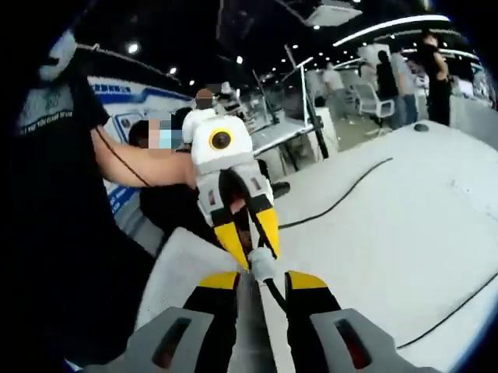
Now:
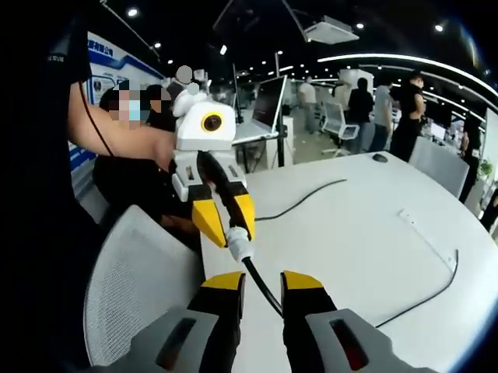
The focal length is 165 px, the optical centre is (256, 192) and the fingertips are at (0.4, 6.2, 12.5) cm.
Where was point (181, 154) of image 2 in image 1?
[203, 178]
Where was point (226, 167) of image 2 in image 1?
[249, 181]
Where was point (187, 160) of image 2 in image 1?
[209, 183]
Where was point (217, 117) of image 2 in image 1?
[224, 134]
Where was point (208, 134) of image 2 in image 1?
[221, 152]
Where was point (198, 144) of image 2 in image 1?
[215, 164]
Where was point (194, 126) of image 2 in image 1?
[204, 148]
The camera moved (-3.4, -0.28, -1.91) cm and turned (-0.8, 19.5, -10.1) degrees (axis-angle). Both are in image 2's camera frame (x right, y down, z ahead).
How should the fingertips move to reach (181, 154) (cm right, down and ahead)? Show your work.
Same point in image 1: (203, 178)
Lens distortion: too large to triangulate
Depth ≈ 18.2 cm
Right of the camera ≈ -9.1 cm
Down from the camera ≈ -4.7 cm
From the fingertips = (right, down, depth) − fingertips = (-9.1, -4.7, 18.2) − (0.4, 6.2, 12.5) = (-9.5, -10.9, 5.7) cm
Between the fingers? no
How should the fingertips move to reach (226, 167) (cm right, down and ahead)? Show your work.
Same point in image 1: (249, 181)
Lens distortion: small
With the camera's turn undone = (249, 181) rotated by (0.8, -19.5, 10.1) degrees = (192, 171)
Shift in x = 192 − 226 = -34 px
Pixels from centre = 192 − 256 = -64 px
Depth = (focal length × move right − pixels from centre × move ahead) ÷ shift = (165 × (-3.4) − (-64) × (-1.91)) ÷ (-34) = (-561 − 122.24) ÷ (-34) = -683.24 ÷ (-34) = 20.1 cm
Right of the camera ≈ -3.7 cm
Down from the camera ≈ -3.2 cm
From the fingertips = (right, down, depth) − fingertips = (-3.7, -3.2, 20.1) − (0.4, 6.2, 12.5) = (-4.1, -9.4, 7.6) cm
Between the fingers? no
